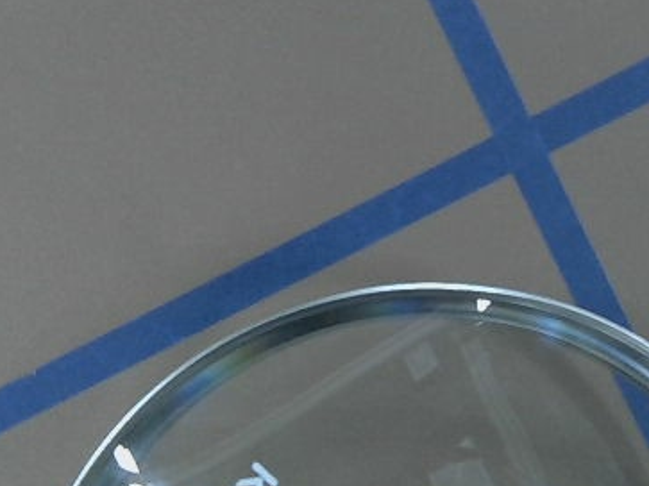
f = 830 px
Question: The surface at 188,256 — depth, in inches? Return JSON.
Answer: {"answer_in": 8.2}

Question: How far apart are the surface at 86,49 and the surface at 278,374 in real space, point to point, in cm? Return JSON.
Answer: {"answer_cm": 9.1}

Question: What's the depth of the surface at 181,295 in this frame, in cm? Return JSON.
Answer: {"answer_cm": 20.8}

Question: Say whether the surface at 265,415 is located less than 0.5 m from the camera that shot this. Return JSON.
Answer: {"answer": true}

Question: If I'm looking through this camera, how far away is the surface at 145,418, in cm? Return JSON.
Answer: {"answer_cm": 20.2}

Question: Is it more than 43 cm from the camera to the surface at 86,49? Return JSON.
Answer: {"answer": false}

